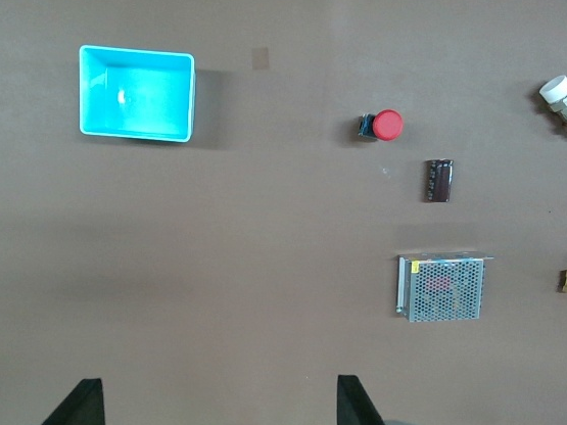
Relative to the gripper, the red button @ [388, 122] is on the right.
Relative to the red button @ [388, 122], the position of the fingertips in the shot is lower.
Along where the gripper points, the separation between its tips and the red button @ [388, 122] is 14.1 in.
